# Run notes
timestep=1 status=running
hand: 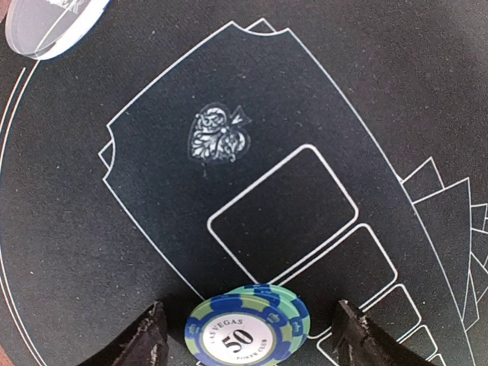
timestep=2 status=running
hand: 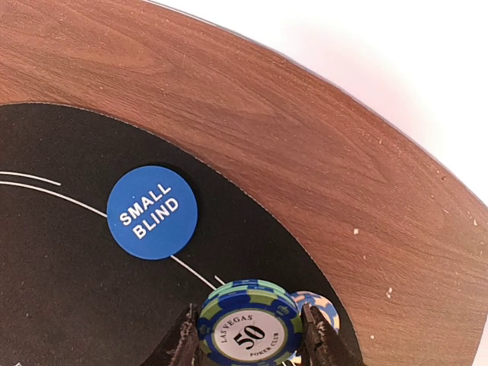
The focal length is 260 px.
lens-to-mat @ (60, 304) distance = 10.4cm.
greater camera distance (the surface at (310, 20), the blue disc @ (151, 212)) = The surface at (310, 20).
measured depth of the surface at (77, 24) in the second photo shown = 13.9cm.
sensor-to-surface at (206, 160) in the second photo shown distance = 14.5cm.
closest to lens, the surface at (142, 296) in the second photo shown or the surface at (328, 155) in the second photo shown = The surface at (142, 296) in the second photo shown.
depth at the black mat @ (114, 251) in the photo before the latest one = 8.9cm.
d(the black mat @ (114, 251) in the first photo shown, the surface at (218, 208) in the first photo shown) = 4.5cm.
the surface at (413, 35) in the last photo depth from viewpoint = 12.5cm.
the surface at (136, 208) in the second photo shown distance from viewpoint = 12.3cm.
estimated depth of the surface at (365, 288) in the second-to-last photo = 9.0cm.
